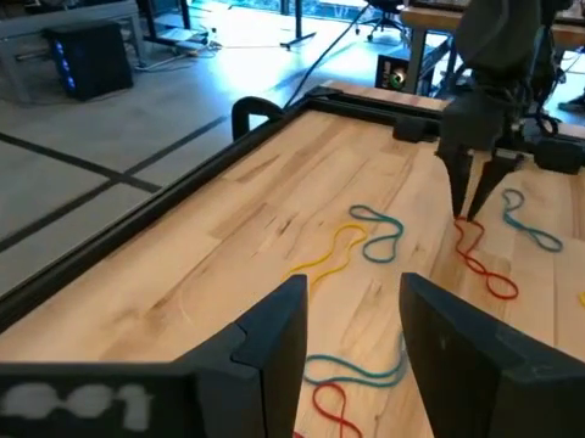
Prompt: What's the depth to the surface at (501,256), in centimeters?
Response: Maybe 43.2 cm.

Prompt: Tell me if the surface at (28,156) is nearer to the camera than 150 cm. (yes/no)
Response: no

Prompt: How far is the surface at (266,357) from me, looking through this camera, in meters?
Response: 0.062 m.

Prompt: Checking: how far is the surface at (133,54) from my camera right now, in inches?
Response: The depth is 153.6 in.

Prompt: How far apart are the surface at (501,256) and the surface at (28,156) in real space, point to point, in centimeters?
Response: Looks like 269.4 cm.

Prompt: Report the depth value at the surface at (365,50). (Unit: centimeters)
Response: About 422.7 cm.

